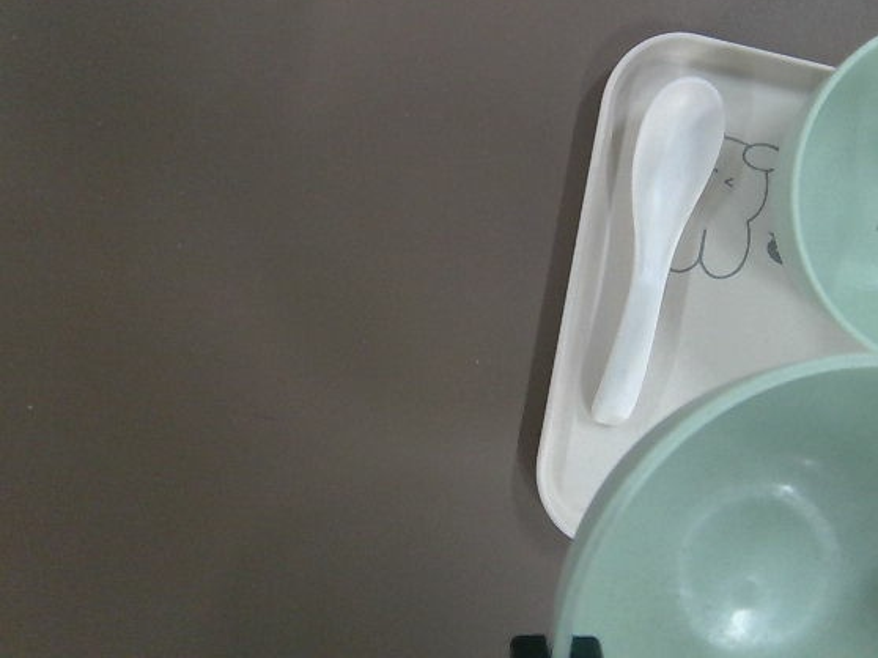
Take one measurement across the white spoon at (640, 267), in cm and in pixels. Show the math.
Actual span ≈ 14.8 cm
Endpoints: (595, 419), (698, 77)
Span in the image = √((698 - 595)² + (419 - 77)²) = 357 px
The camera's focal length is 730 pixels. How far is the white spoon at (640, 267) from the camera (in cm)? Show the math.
Distance = focal length · actual span / span in the image = 730 · 14.8 / 357 = 30.3 cm
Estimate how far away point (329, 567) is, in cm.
30.6
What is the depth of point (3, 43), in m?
0.283
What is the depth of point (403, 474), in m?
0.309
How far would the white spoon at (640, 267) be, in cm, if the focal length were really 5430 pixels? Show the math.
Distance = focal length · actual span / span in the image = 5430 · 14.8 / 357 = 225.1 cm
